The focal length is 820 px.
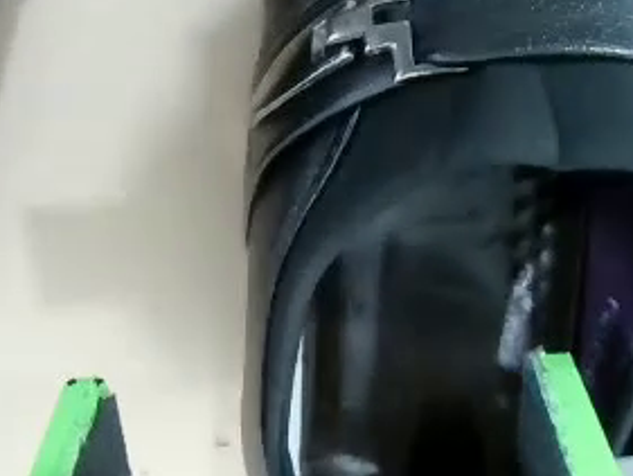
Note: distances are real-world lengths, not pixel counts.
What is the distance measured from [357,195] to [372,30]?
25mm

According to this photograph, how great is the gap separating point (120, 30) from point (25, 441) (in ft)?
0.407

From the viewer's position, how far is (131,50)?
190 mm

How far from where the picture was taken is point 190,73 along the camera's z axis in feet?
0.635

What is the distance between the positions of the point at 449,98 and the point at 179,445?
157mm

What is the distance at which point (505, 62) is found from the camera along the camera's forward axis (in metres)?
0.108

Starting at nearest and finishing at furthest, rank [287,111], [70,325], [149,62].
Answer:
[287,111], [149,62], [70,325]

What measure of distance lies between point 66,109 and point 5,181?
26mm

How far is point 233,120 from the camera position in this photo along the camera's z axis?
0.199 m

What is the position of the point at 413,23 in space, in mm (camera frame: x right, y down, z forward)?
(14, -31, 116)

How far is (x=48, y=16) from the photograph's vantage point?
0.607 feet

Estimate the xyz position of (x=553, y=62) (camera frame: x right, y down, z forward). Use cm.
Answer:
(3.2, -2.4, 10.6)

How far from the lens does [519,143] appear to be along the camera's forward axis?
4.13 inches

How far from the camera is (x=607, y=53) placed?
10.5 centimetres

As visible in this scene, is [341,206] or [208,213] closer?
[341,206]

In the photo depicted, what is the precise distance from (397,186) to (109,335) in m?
0.129

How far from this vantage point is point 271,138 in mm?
135

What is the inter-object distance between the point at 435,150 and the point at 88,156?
0.378 feet

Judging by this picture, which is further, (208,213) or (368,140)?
(208,213)

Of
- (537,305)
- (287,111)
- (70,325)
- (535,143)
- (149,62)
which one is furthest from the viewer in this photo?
(70,325)

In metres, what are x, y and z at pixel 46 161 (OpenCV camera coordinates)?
(-0.068, -0.019, 0.199)

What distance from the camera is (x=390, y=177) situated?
11.5 cm
